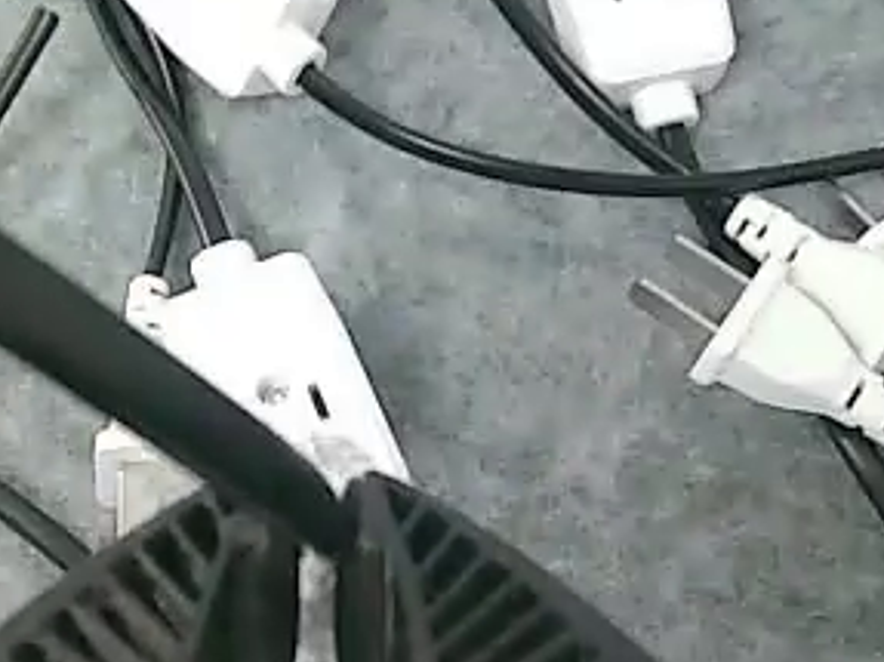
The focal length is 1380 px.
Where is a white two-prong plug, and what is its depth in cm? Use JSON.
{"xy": [774, 349], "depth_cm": 22.9}
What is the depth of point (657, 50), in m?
0.255
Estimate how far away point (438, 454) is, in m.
0.237
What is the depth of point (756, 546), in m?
0.228
